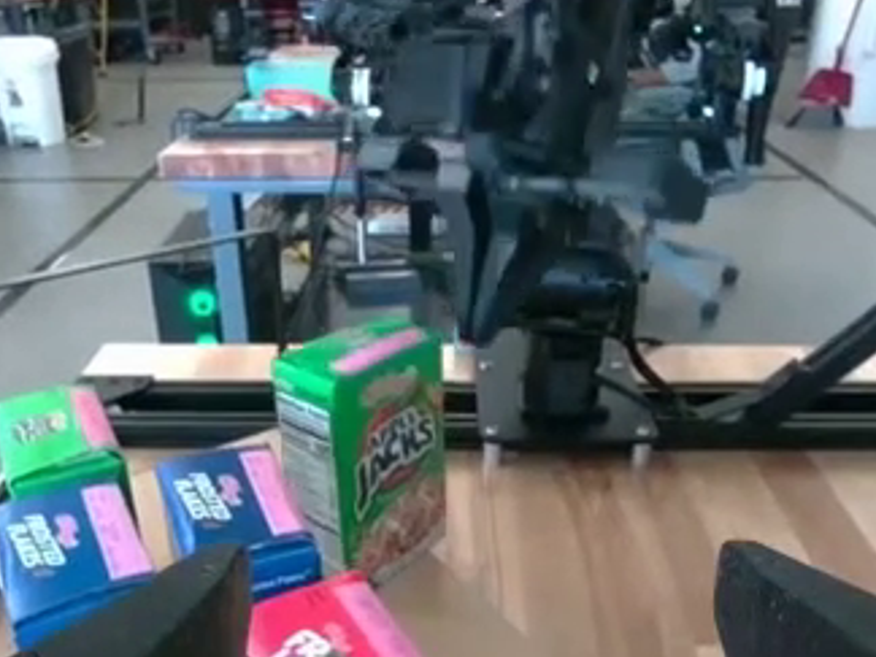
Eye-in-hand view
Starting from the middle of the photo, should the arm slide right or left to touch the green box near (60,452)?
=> Left
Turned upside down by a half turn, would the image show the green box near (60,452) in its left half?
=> No
